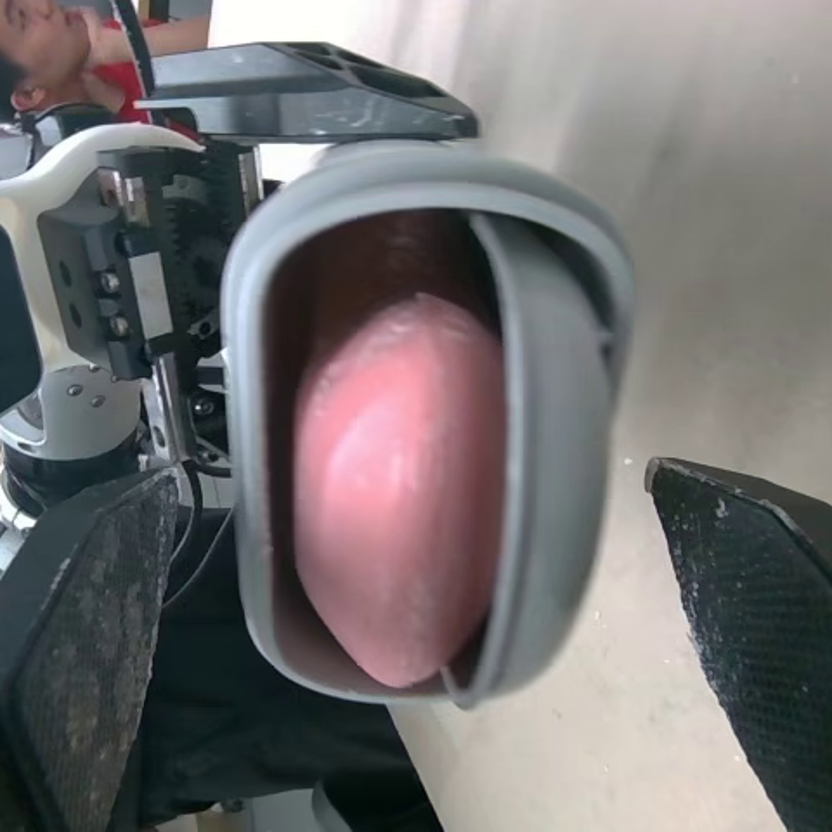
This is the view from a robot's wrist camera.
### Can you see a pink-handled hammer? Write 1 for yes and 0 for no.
0

